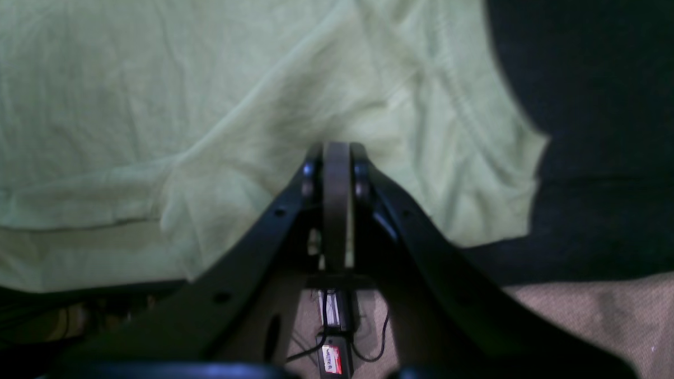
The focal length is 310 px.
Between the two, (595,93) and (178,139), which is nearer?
(595,93)

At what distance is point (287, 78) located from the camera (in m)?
0.202

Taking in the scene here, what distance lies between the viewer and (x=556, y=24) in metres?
0.163

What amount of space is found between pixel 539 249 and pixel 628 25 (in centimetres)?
12.6

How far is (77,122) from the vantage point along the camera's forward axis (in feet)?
0.858

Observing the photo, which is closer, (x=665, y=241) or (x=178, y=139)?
(x=665, y=241)

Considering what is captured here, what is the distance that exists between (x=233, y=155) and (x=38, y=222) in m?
0.209

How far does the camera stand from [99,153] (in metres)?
0.254

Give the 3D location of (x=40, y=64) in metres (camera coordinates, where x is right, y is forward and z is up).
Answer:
(-0.262, 0.273, 0.111)

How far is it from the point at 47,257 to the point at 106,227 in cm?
7.9

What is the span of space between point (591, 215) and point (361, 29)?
0.549 feet

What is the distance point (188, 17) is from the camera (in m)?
0.229

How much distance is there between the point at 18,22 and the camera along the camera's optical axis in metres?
0.279

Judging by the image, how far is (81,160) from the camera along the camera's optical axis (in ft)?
0.855

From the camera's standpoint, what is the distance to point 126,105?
24.6 centimetres

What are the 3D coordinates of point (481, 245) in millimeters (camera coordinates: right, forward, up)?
(84, 177, -33)

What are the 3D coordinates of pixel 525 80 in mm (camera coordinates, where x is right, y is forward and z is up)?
(105, 169, 61)

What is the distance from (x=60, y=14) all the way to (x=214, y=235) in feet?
0.793

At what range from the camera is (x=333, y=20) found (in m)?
0.191

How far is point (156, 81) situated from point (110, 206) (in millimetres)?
108
